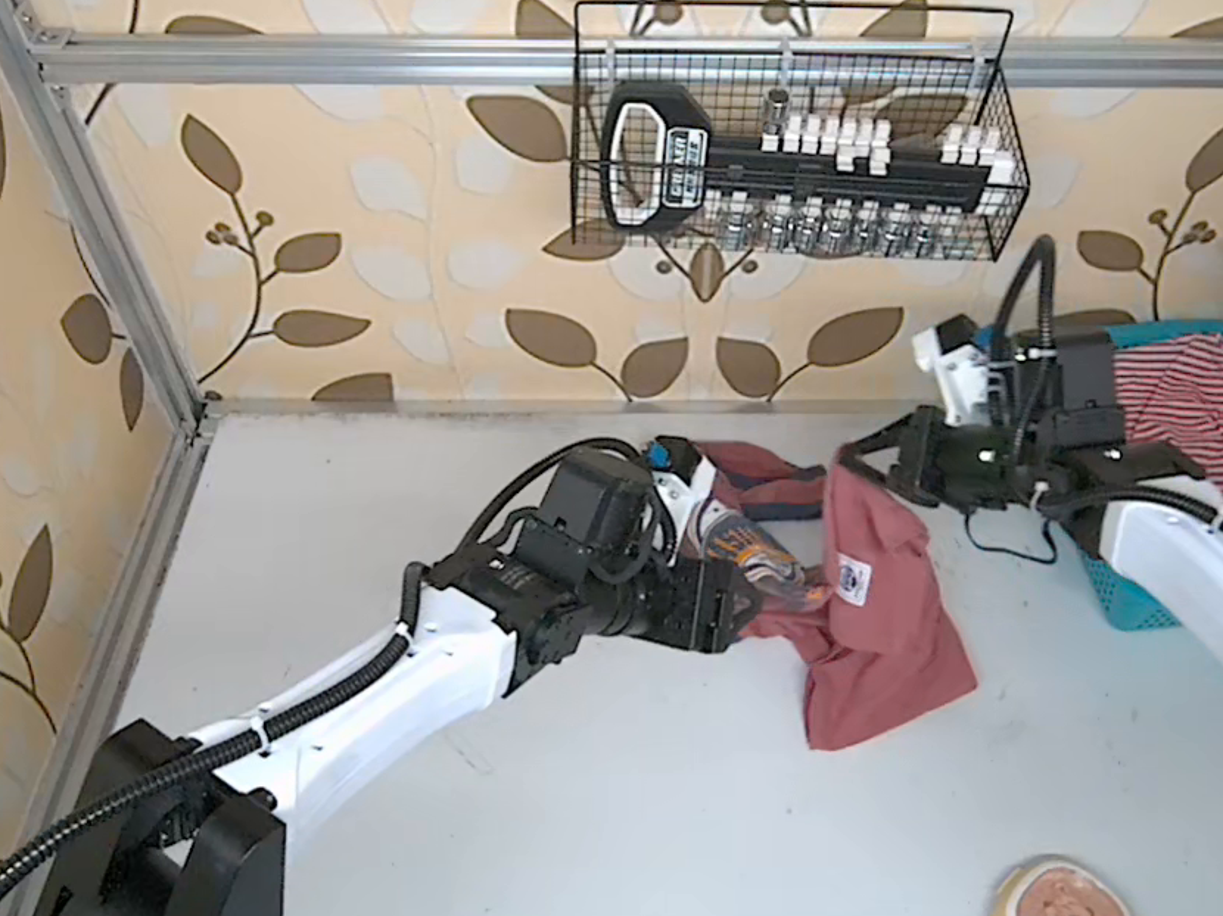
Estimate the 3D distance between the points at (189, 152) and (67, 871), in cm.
76.3
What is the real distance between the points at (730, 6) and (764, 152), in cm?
16.7
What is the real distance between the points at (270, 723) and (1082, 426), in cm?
54.4
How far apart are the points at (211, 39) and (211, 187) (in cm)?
15.2
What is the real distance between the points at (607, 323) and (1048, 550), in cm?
56.4
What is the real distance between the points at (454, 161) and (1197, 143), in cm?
69.8
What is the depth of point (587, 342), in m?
1.195
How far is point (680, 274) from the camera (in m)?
1.127
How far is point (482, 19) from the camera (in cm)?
92.5
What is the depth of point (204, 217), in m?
1.079
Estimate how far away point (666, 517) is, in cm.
74.1
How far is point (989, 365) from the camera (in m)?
0.830
